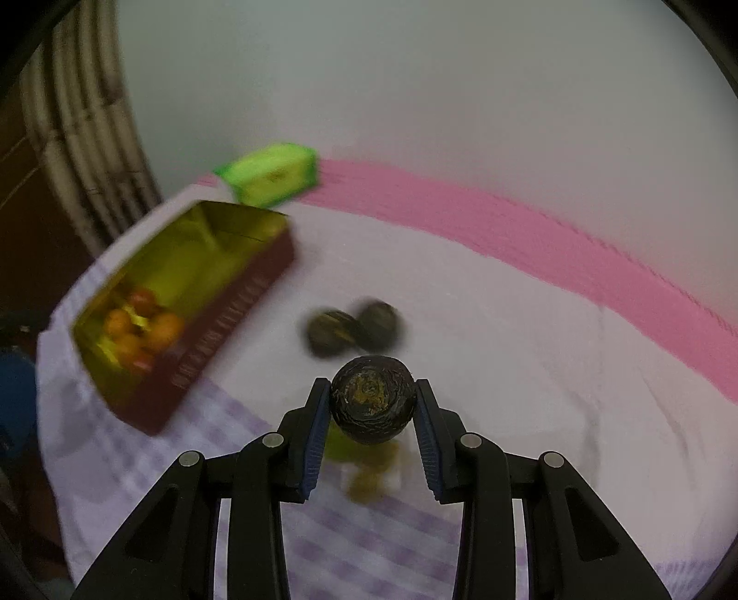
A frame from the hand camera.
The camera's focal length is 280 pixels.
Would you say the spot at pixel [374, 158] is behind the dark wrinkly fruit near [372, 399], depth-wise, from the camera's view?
Yes.

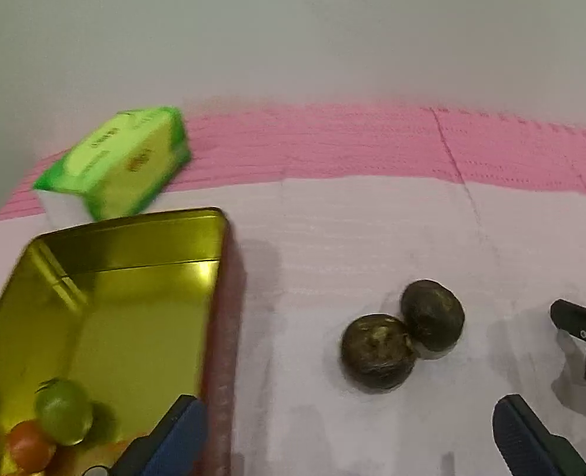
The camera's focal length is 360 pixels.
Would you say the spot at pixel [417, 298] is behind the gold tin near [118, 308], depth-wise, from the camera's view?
No.

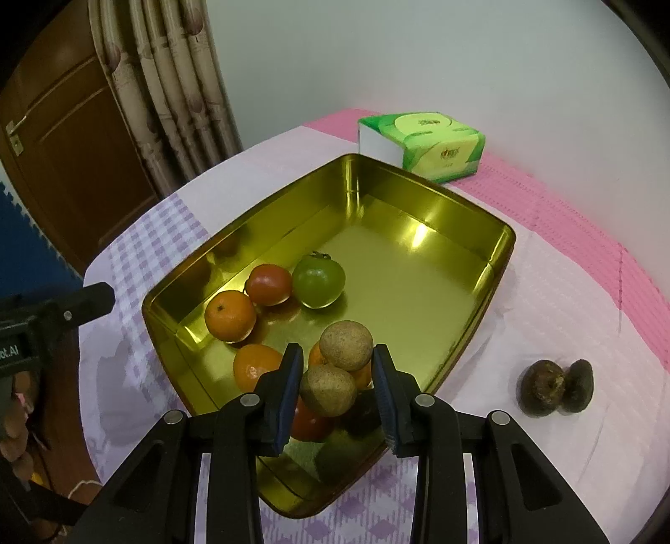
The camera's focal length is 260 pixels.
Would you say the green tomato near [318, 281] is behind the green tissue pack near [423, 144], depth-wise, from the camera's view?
No.

